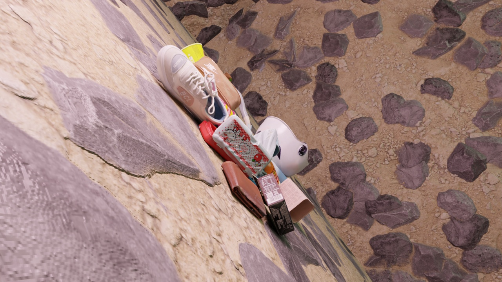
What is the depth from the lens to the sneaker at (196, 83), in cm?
86.1
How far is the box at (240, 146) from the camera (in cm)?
91.8
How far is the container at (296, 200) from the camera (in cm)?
119.9
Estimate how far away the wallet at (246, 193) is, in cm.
80.0
